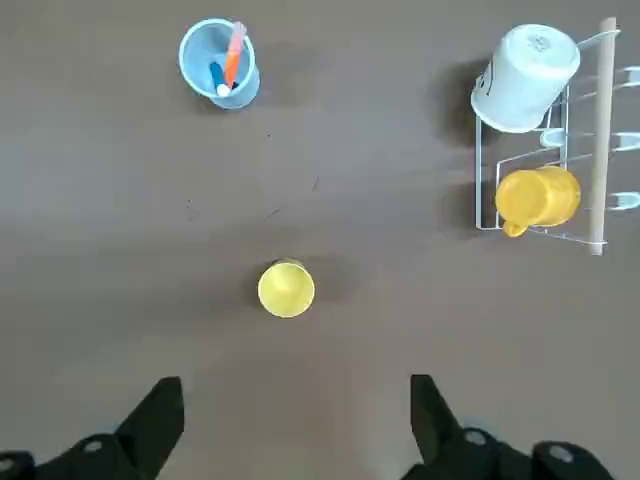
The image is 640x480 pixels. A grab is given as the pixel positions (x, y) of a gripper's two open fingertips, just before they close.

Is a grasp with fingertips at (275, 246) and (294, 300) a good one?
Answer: No

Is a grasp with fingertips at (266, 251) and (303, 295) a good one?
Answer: No

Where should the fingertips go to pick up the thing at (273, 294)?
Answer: [[258, 275], [317, 291]]

